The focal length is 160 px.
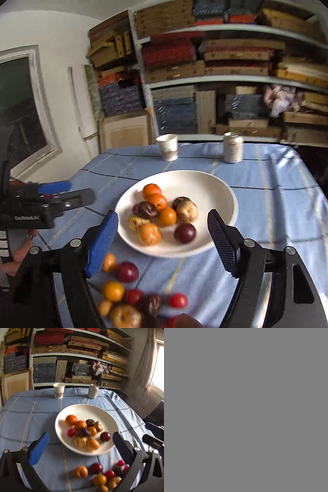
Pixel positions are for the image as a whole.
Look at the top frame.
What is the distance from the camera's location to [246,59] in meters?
0.88

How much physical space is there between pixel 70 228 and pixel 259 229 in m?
0.44

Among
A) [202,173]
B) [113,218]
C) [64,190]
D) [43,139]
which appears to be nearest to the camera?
[113,218]

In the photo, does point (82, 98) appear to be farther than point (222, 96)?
Yes

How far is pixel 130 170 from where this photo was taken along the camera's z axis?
547mm

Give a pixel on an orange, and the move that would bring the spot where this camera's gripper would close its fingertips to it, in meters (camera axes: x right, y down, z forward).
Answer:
(167,216), offset (0.007, 0.053, 0.148)

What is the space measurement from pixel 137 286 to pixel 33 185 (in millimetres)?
229

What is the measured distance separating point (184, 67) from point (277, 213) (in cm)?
123.5

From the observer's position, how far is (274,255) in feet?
0.20

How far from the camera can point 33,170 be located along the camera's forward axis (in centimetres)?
97.8

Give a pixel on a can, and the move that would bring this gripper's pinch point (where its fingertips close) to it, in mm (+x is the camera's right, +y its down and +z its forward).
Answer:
(233, 147), offset (214, -95, 319)

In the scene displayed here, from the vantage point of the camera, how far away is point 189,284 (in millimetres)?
183

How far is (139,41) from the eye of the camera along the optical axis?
107.2 centimetres

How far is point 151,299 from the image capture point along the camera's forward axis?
144 millimetres

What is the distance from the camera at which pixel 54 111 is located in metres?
1.12

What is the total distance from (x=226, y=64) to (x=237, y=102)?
1.117ft

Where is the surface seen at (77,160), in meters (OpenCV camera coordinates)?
(-0.876, -0.041, 1.412)

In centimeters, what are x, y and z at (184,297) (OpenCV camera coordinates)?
(2.9, 18.1, 15.2)

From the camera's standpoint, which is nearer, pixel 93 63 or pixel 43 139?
pixel 43 139

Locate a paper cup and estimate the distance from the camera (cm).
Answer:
[168,147], 53.5 cm
